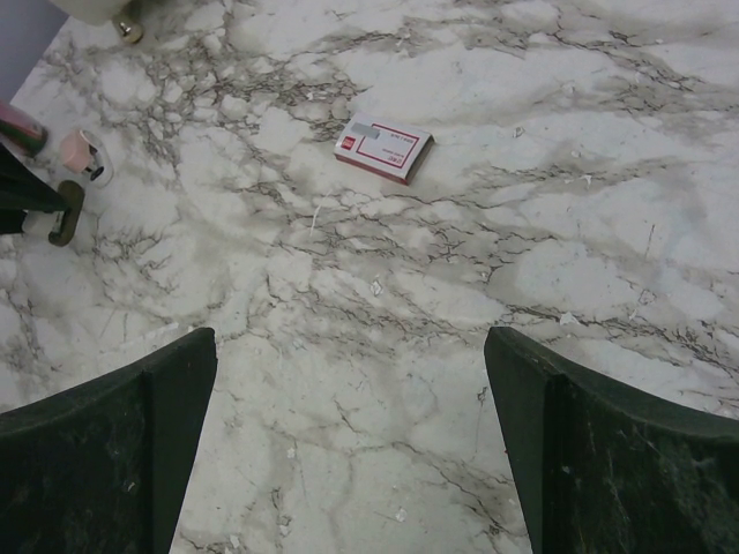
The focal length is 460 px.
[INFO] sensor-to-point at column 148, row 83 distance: 49.0 cm
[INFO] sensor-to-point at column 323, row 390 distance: 30.4 cm
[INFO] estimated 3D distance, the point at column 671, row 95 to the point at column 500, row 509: 26.8 cm
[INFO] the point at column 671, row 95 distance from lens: 27.9 cm
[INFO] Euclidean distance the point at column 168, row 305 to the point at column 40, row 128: 33.0 cm
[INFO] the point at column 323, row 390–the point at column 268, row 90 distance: 27.8 cm
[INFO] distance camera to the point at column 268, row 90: 41.5 cm
